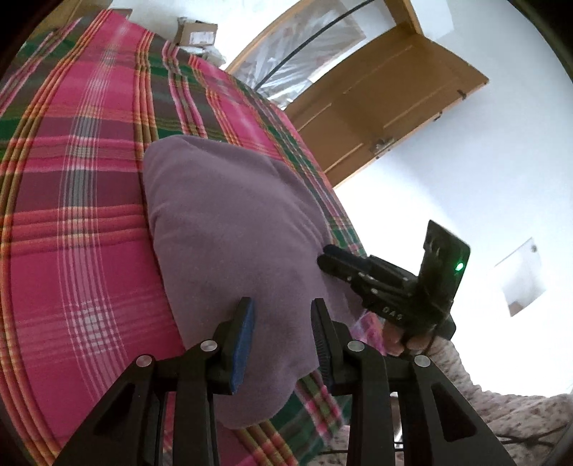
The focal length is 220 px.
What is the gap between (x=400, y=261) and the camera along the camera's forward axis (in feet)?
4.677

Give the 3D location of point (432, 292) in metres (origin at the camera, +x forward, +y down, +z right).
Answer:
(0.183, 0.046, 0.148)

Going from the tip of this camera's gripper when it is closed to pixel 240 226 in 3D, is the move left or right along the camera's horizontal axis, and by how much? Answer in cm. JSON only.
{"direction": "left", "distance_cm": 3.1}

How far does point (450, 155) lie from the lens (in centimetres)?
108.9

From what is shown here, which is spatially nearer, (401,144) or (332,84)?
(401,144)

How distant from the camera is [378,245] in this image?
1.520m

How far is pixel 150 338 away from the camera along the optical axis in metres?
0.109

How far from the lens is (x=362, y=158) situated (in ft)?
4.344

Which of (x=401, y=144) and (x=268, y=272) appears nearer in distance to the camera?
(x=268, y=272)

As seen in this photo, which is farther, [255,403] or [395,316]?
[395,316]

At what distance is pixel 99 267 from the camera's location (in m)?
0.102

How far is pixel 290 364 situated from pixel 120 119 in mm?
275

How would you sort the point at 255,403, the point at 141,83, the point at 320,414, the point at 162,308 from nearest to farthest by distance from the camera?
the point at 255,403, the point at 162,308, the point at 320,414, the point at 141,83

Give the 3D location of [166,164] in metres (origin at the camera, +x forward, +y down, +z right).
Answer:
(0.127, -0.056, -0.081)

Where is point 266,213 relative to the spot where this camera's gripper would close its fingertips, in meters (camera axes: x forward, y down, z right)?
(0.047, -0.062, -0.015)

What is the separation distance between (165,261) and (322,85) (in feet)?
6.826

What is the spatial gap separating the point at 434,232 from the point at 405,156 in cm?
140.6

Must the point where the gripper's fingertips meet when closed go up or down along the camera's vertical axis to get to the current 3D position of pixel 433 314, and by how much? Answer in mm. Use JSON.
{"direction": "down", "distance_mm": 34}

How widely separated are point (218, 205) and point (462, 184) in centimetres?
159.2

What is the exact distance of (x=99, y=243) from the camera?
0.353 feet

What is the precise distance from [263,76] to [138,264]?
1.968 metres

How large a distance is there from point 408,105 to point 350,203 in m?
0.874

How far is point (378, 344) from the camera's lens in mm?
307

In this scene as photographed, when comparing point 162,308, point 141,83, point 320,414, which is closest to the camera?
point 162,308

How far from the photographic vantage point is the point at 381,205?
57.87 inches

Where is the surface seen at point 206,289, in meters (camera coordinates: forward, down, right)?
(0.113, 0.024, -0.043)

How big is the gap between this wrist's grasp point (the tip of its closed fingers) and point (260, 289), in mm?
18
